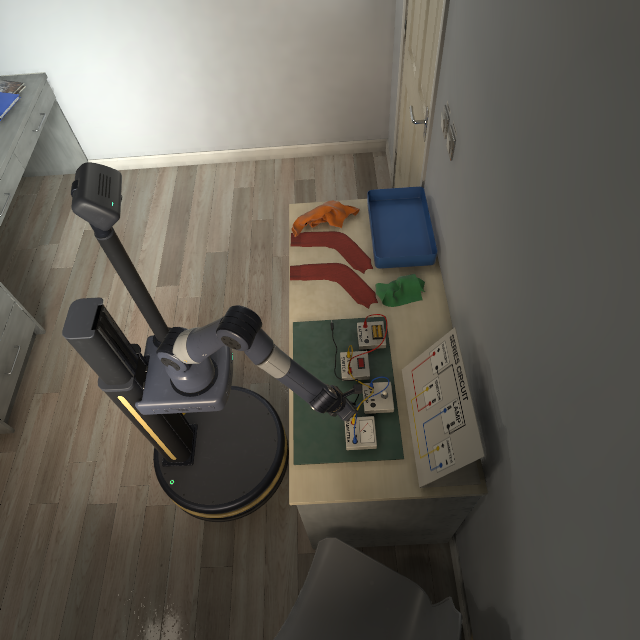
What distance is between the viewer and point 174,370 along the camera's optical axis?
1611 mm

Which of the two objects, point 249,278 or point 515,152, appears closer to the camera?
point 515,152

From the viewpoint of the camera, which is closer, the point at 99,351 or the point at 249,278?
the point at 99,351

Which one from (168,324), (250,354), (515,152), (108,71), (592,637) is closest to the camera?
(592,637)

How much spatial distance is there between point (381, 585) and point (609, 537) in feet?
3.447

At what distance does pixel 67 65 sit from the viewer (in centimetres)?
313.0

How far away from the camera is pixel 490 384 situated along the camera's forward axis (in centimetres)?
152.8

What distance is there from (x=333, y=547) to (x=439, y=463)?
21.31 inches

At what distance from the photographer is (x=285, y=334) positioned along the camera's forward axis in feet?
9.469

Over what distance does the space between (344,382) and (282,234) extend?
169.3 cm

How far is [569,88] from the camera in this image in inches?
36.54

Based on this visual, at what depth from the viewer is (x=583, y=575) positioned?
0.992m

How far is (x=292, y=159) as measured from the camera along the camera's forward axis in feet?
12.206

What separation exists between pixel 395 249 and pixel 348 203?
1.140 ft

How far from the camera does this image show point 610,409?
0.855m

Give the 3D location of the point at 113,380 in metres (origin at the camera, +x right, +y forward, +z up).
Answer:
(-0.650, 1.631, -0.190)

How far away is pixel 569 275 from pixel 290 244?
4.615 ft

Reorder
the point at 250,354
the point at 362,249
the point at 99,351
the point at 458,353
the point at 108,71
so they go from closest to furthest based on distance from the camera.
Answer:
the point at 250,354, the point at 99,351, the point at 458,353, the point at 362,249, the point at 108,71

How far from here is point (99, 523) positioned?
2.371 metres

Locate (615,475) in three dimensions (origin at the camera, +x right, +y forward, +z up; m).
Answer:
(0.486, 0.852, -0.256)

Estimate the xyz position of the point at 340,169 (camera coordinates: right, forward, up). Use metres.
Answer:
(0.144, 3.629, 1.054)

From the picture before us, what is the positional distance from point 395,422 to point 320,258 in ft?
2.583

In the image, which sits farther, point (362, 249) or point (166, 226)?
point (166, 226)
